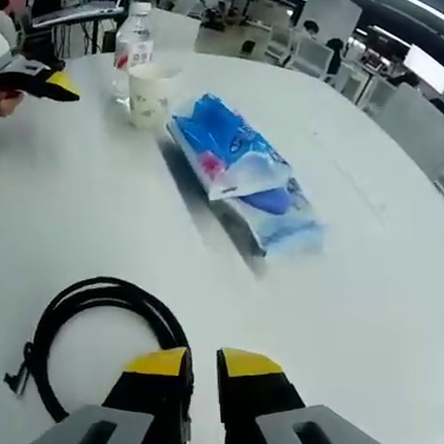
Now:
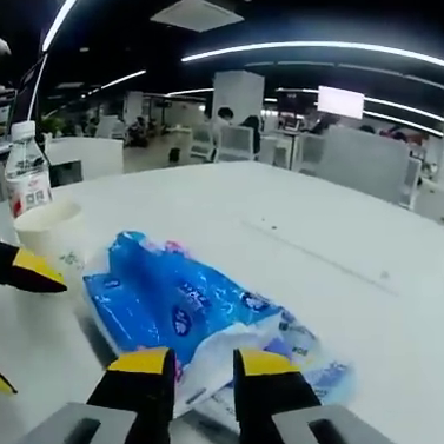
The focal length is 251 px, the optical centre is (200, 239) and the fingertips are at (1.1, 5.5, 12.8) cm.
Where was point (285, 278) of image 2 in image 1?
[307, 166]
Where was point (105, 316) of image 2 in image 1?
[188, 138]
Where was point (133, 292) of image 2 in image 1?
[207, 130]
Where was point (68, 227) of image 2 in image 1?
[173, 82]
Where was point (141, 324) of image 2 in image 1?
[210, 146]
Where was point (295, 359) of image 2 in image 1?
[290, 207]
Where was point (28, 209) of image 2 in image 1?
[135, 64]
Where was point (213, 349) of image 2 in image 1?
[249, 162]
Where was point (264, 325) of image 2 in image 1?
[280, 173]
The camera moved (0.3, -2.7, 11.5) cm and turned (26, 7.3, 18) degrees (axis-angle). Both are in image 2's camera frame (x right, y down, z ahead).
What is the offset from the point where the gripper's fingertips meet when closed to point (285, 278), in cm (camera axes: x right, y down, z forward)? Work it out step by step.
Match in image 1: (307, 166)
Lens distortion: too large to triangulate
Depth by eye ~ 28.2 cm
Right of the camera ~ 10.1 cm
Down from the camera ~ 4.6 cm
Offset = (right, down, depth) - fingertips = (10.1, 4.6, 28.2) - (1.1, 5.5, 12.8) = (9.0, -0.9, 15.4) cm
Is that point where the fingertips would close? no
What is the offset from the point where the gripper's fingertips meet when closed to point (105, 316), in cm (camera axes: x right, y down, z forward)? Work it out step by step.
Match in image 1: (188, 138)
Lens distortion: too large to triangulate
Depth by eye ~ 15.5 cm
Right of the camera ~ -6.4 cm
Down from the camera ~ 5.2 cm
Offset = (right, down, depth) - fingertips = (-6.4, 5.2, 15.5) - (1.1, 5.5, 12.8) = (-7.5, -0.3, 2.7) cm
Is that point where the fingertips would close? no
